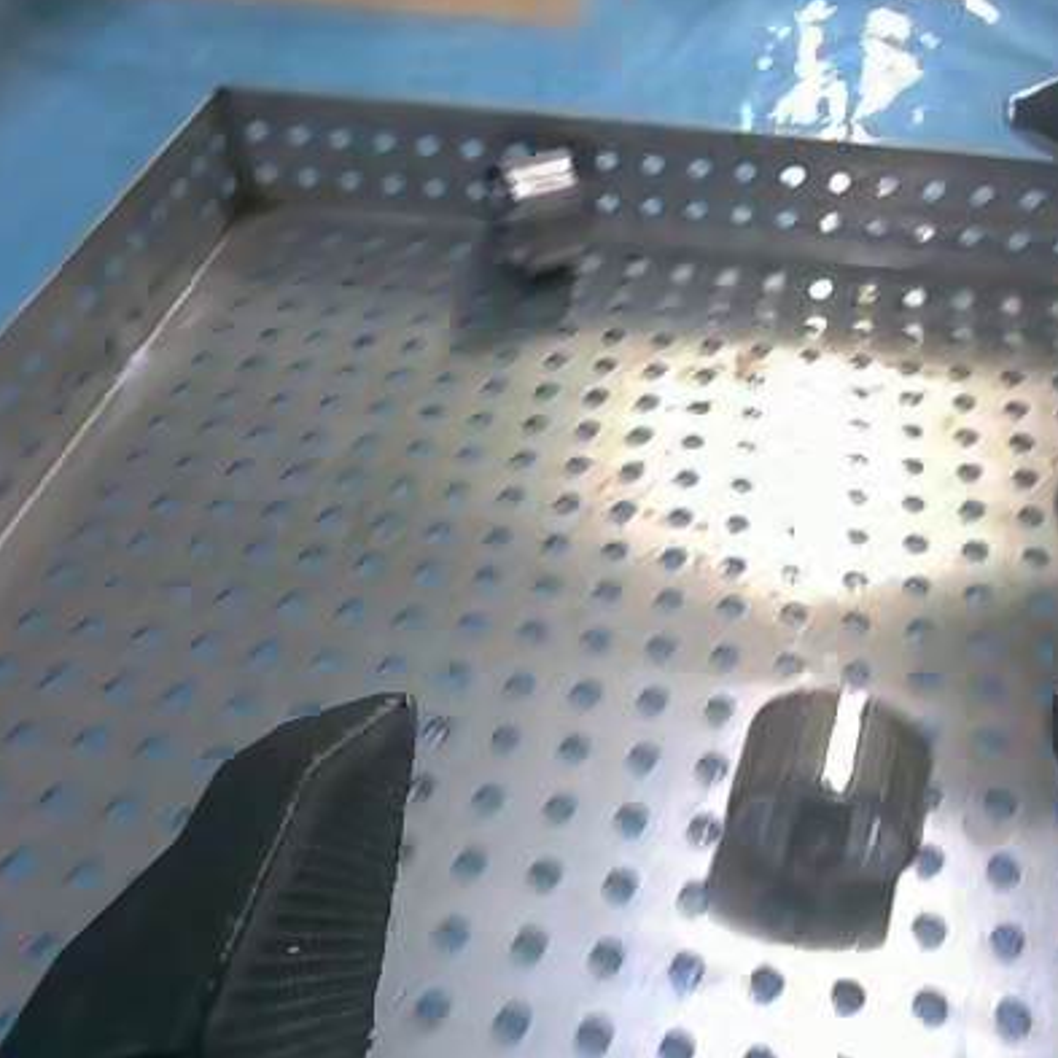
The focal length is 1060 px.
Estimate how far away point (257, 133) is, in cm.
33.9
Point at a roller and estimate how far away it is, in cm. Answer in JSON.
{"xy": [827, 811], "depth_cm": 18.5}
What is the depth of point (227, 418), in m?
0.288
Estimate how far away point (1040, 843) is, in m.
0.206
